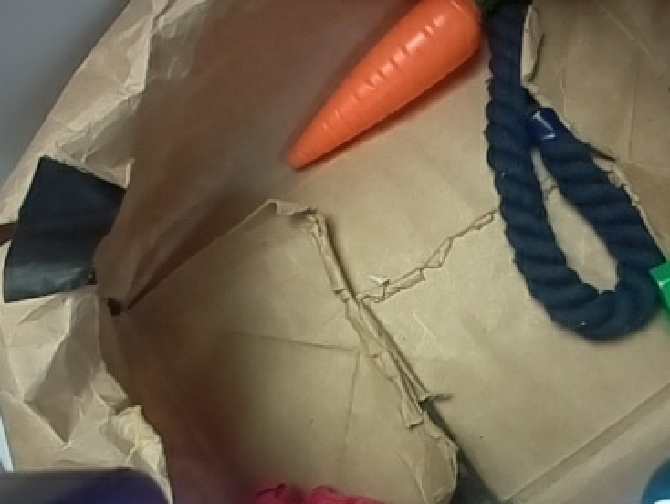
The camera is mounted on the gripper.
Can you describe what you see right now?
I see crumpled, torn brown paper with a shiny orange toy carrot, a loop of thick dark blue rope, and bits of pink, green and purple things at the edges.
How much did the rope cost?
I can't tell its price from here.
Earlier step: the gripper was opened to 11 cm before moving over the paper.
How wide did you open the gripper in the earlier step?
I opened the gripper to 11 cm.
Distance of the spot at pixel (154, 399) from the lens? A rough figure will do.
It's 25 cm away.
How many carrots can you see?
I can see one carrot.
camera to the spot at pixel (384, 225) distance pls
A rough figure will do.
The spot at pixel (384, 225) sits about 25 cm away.
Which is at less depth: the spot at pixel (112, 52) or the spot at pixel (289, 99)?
The spot at pixel (112, 52) is in front.
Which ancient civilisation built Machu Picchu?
Machu Picchu was built by the Inca in the 15th century.
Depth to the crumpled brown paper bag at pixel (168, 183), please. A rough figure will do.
I'd say 25 cm.
